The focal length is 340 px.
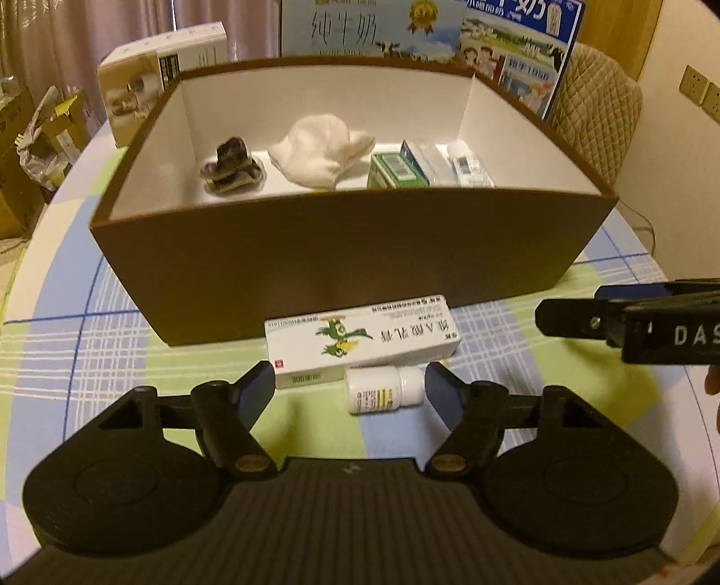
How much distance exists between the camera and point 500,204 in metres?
0.172

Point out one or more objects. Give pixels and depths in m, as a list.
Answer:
- checked tablecloth [80,360]: 0.198 m
- brown box [342,265]: 0.186 m

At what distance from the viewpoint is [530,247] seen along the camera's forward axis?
0.700 ft

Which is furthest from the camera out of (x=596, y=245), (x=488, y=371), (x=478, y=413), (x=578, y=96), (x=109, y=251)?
(x=578, y=96)

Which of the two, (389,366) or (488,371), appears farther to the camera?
(488,371)

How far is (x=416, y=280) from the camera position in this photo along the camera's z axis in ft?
0.704

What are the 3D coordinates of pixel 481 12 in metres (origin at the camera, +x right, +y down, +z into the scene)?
(0.214, -0.451, 0.385)

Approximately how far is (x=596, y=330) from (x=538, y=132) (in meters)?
0.228

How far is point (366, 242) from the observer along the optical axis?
175 mm

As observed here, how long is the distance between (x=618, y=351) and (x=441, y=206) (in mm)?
248

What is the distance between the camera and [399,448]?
192mm

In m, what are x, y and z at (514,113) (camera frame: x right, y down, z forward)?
(0.168, -0.179, 0.286)

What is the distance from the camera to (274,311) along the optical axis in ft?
0.682

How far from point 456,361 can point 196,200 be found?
0.284 meters

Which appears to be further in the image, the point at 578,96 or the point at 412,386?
the point at 578,96

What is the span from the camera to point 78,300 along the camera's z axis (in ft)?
0.747

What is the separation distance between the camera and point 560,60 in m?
0.390
